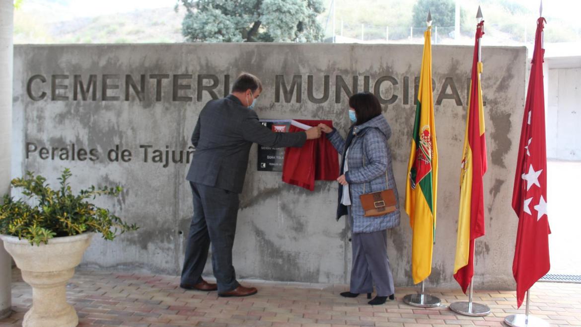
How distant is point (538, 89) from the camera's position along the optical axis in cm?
417

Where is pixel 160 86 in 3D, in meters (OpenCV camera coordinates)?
(-1.34, -0.79, 5.50)

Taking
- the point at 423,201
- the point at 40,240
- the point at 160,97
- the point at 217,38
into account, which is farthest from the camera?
the point at 217,38

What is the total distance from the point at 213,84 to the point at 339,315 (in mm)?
2566

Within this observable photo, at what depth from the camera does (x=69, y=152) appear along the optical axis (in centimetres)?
567

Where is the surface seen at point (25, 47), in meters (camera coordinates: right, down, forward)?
(-2.80, -1.22, 5.66)

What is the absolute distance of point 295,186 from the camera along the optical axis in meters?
5.34

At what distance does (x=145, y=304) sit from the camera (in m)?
4.66

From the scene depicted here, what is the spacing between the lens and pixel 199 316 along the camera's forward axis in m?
4.39

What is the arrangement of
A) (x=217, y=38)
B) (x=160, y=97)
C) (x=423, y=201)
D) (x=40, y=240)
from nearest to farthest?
(x=40, y=240) < (x=423, y=201) < (x=160, y=97) < (x=217, y=38)

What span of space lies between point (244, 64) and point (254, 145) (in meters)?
0.82

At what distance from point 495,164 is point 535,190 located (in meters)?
0.98

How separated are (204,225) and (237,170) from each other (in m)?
0.64

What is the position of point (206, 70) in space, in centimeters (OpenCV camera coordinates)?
(-85, -94, 543)

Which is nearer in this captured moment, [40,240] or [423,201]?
[40,240]

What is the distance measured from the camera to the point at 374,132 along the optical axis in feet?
15.1

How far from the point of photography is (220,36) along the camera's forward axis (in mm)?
17562

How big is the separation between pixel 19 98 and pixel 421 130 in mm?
4185

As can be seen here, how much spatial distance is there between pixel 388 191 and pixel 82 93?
3344mm

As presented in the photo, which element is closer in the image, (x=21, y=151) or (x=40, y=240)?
(x=40, y=240)

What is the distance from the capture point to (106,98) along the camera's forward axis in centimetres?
559

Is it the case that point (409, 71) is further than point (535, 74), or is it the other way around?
point (409, 71)

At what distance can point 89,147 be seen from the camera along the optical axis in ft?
18.5
